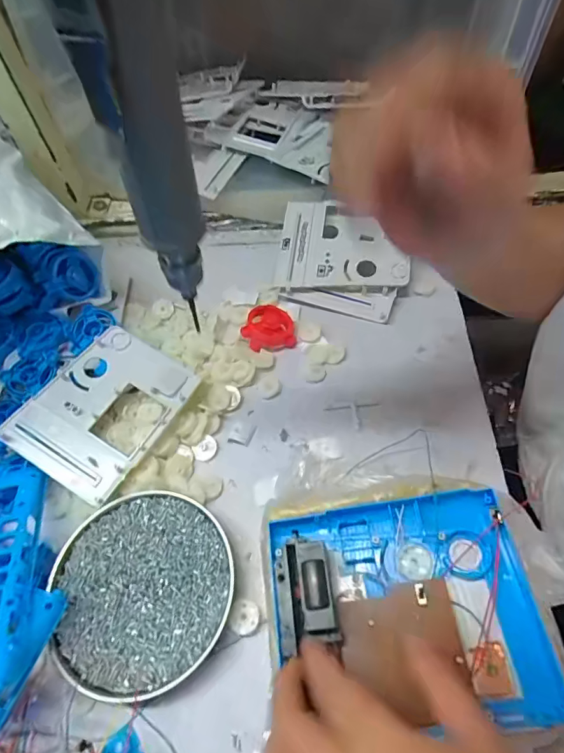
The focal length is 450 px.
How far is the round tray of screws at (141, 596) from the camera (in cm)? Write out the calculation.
Endpoints: (141, 491), (141, 703)
True size ≈ 15.9 cm
Size in pixels = 703 - 491 = 212 px
Distance from the camera = focal length × true size / size in pixels = 450 × 15.9 / 212 = 33.8 cm
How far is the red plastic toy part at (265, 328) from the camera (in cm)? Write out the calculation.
Endpoints: (240, 330), (295, 330)
True size ≈ 5.7 cm
Size in pixels = 295 - 240 = 55 px
Distance from the camera = focal length × true size / size in pixels = 450 × 5.7 / 55 = 46.6 cm
